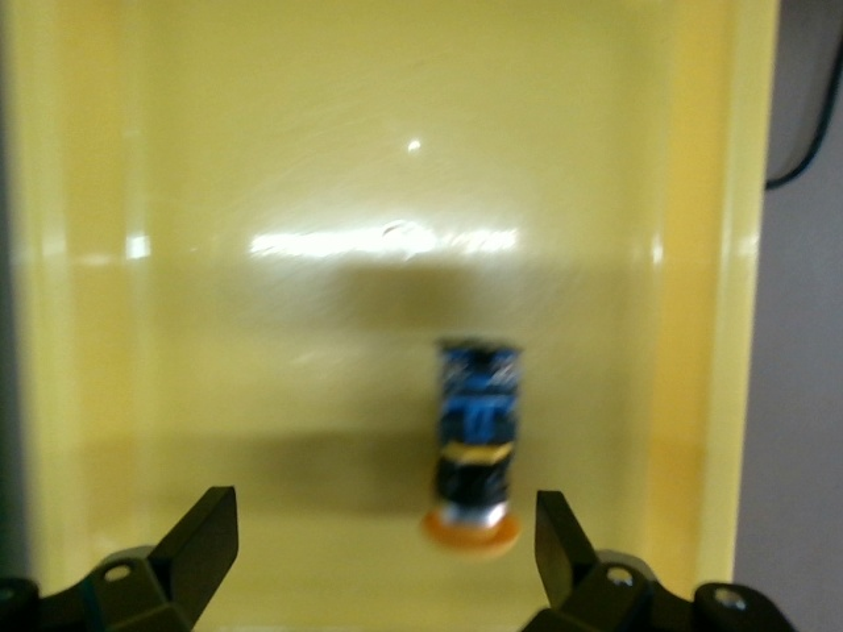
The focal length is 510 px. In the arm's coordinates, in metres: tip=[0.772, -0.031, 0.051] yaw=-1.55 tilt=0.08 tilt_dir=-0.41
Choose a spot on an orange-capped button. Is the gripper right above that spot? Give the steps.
Orange-capped button: at (474, 448)
Spot straight below the gripper: (394, 453)
Offset right in the picture ≈ 0.028 m
Offset up in the picture ≈ 0.015 m
Picture right, in the arm's axes = (cos(yaw), sin(yaw)) = (cos(-1.55), sin(-1.55)) = (0.021, -1.000)
Picture up, in the arm's axes = (-sin(yaw), cos(yaw)) = (1.000, 0.021)
Move = offset right × picture right + offset up × picture up = 0.028 × (0.021, -1.000) + 0.015 × (1.000, 0.021) = (0.016, -0.028) m
Goal = tip + move = (0.772, -0.031) + (0.016, -0.028) = (0.788, -0.059) m
Distance to move = √(0.016² + (-0.028)²) = 0.032 m
Lined up (within 0.02 m)? 0.032 ≥ 0.02, so no
